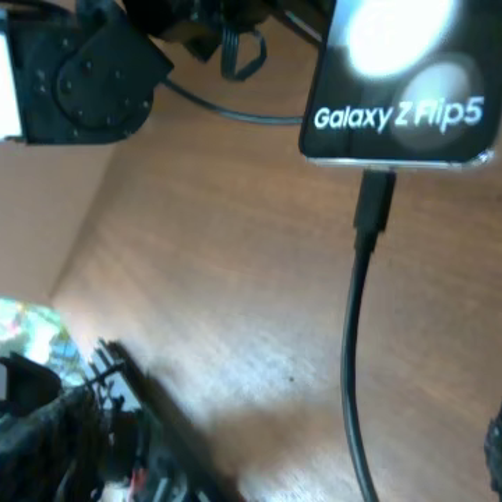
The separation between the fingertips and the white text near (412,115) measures 8.4 centimetres.
